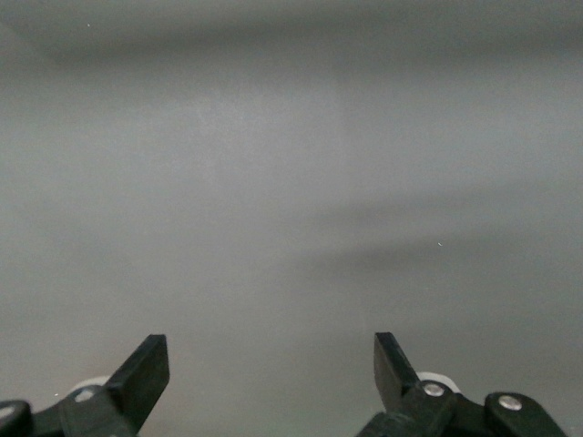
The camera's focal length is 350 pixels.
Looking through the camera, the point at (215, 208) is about 559 millimetres away.
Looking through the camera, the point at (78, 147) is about 540 millimetres away.
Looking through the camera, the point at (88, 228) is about 568 millimetres away.
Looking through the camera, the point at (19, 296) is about 592 millimetres away.
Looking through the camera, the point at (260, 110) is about 528 millimetres away.
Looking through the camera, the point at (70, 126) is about 533 millimetres away.
